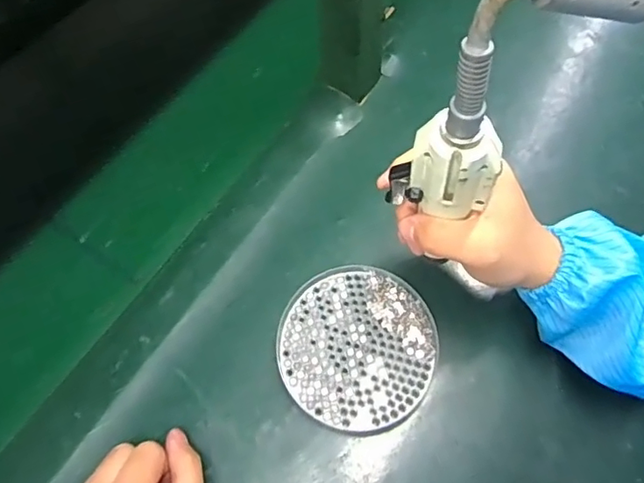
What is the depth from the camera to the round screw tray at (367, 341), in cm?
39.2
